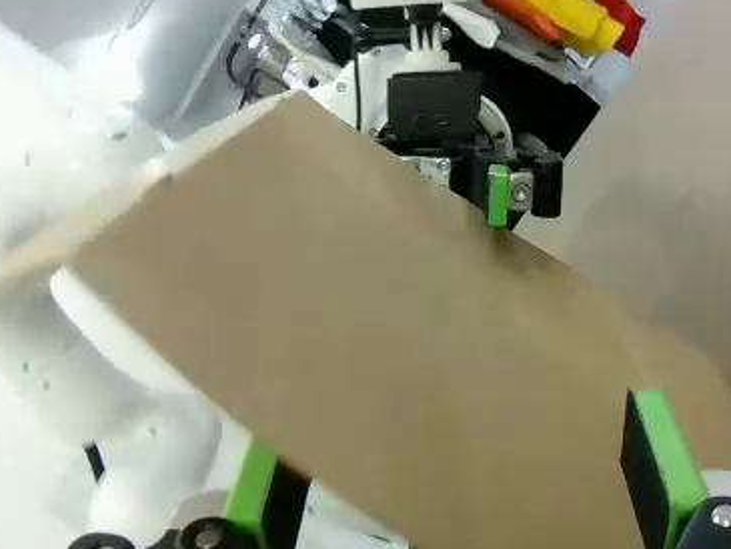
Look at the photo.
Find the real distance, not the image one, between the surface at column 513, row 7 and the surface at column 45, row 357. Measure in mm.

1326

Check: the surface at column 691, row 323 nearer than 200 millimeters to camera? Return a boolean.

False

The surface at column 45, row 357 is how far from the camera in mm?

812

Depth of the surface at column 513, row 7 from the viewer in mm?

1630

